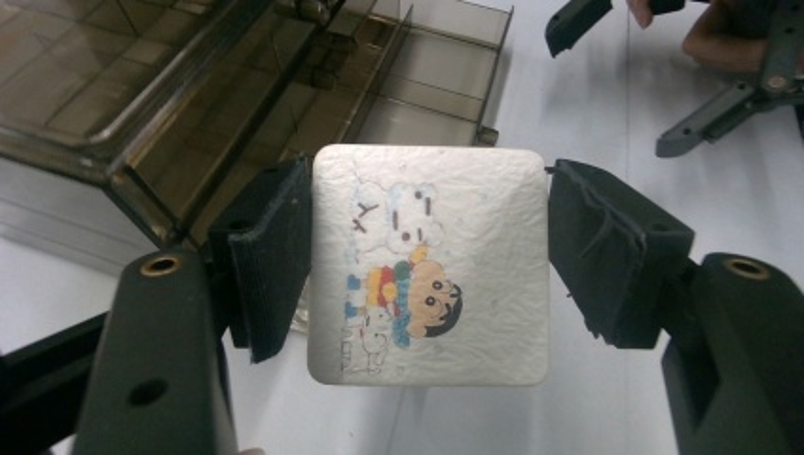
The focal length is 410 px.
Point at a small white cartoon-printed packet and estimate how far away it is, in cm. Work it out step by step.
Position in the image: (427, 277)
Endpoints: (427, 146), (427, 383)
Size in the image = 383 − 146 = 237 px
Actual size ≈ 5.1 cm
Depth = focal length × actual size ÷ size in the image = 410 × 5.1 ÷ 237 = 8.8 cm
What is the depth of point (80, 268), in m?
0.194
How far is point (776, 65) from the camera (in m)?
0.175
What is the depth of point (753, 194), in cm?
23.4
